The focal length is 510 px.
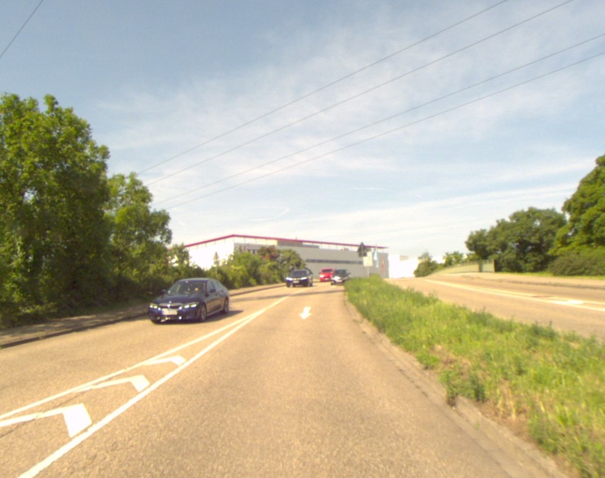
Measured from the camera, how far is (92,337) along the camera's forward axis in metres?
14.6

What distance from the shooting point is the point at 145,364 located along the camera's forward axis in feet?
32.2

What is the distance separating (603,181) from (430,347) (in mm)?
33818

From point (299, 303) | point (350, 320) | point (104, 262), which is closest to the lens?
point (350, 320)

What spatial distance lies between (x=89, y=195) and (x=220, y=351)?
36.0 feet

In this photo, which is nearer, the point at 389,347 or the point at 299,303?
the point at 389,347

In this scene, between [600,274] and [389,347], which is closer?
[389,347]

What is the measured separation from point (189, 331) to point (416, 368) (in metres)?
9.27

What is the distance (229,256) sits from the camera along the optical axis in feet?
252

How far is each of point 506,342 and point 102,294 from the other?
62.4 ft

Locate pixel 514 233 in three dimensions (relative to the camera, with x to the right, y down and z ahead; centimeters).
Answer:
(1954, -25, 4930)

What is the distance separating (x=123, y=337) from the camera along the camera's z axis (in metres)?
14.4

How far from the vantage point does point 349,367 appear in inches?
342

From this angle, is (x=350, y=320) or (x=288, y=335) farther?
(x=350, y=320)

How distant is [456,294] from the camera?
69.3 feet

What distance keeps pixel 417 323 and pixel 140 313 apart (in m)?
13.0

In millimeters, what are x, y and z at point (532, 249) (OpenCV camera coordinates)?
(21330, 1183, 49578)

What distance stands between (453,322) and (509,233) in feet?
137

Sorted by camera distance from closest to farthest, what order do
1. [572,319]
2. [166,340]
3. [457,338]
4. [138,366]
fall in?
1. [457,338]
2. [138,366]
3. [572,319]
4. [166,340]

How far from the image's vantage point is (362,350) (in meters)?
10.2

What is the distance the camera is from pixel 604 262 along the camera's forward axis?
102ft

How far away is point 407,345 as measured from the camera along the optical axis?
9.05 m

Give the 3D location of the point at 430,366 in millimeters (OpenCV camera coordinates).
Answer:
(1816, 1859, 7371)
